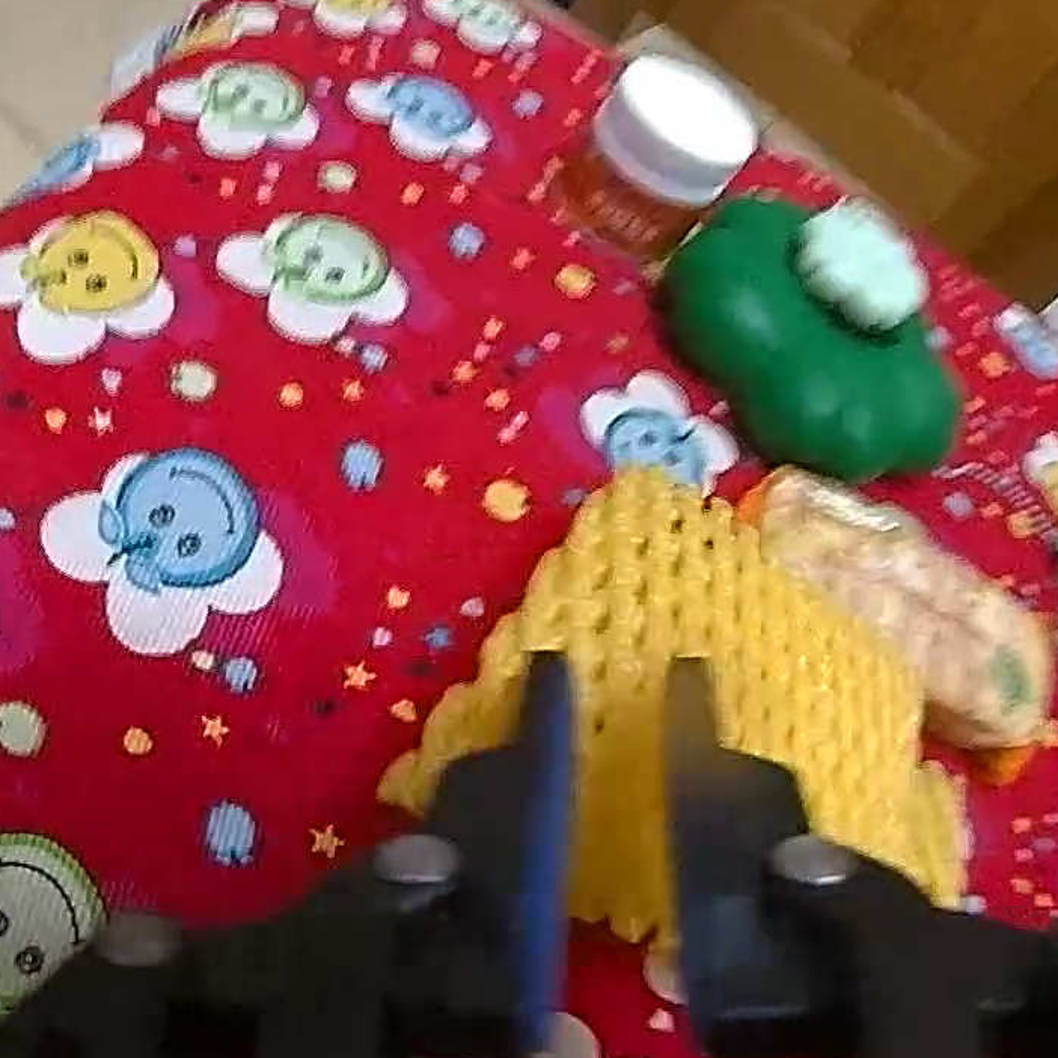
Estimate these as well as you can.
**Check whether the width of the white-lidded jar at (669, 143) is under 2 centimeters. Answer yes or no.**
no

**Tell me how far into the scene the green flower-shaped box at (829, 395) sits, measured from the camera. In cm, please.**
About 22.5 centimeters from the camera.

